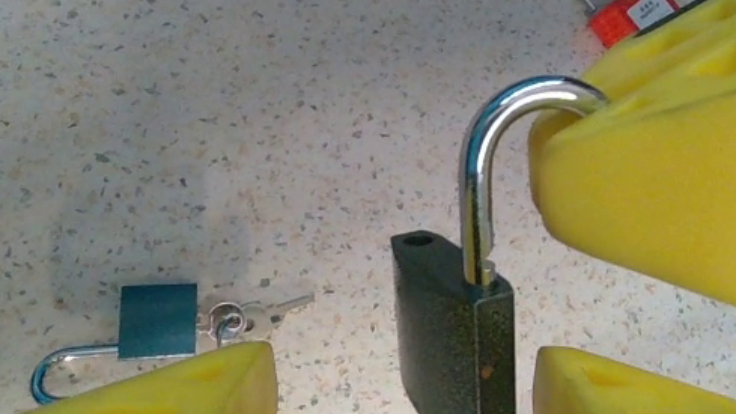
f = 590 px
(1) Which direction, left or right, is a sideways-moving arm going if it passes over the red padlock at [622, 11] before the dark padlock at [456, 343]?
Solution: left
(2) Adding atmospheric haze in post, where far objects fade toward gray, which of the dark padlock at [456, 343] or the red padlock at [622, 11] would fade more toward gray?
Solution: the red padlock
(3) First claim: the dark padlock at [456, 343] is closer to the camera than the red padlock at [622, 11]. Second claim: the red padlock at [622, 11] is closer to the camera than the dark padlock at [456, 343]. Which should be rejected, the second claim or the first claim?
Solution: the second claim
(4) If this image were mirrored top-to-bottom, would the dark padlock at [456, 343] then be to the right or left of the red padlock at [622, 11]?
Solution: left
